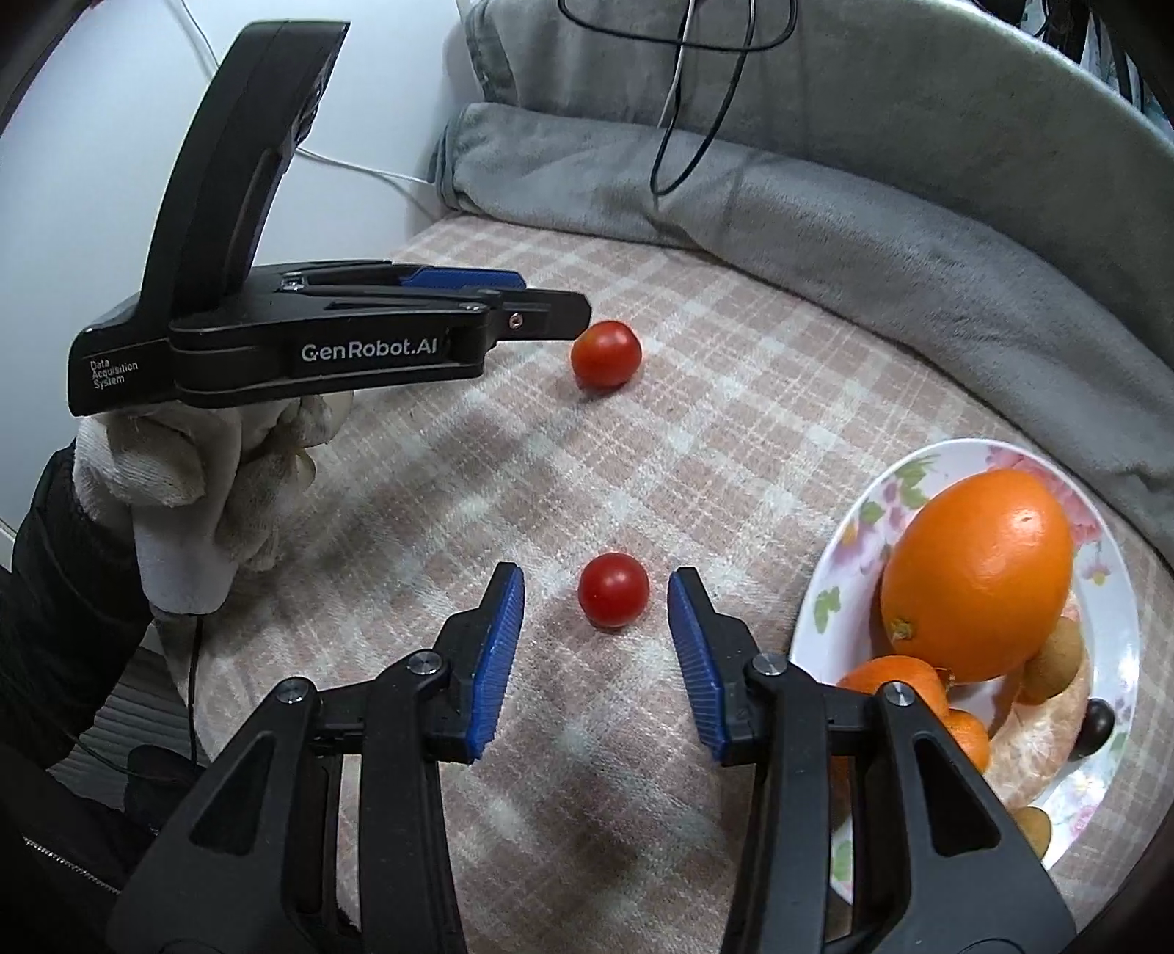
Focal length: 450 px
Prompt: Which direction, left or right, would a camera pan that heads toward the floral white plate at (x=833, y=630)?
Response: right

Prompt: If the floral white plate at (x=833, y=630) must end up exactly halfway across the photo, which way does it travel, left or right?
Response: left

